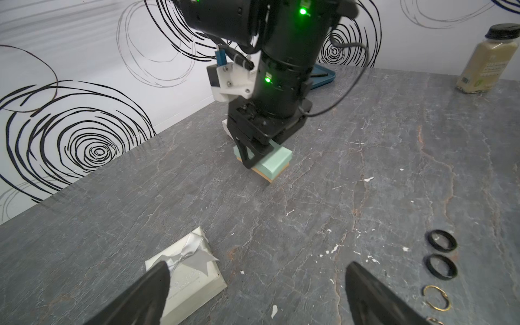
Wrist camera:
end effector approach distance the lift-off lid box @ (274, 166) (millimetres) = 172
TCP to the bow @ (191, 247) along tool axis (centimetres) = 9
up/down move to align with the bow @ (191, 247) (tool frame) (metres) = down by 0.10
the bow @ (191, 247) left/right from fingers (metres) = left by 0.08
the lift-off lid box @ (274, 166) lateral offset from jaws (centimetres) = right by 2
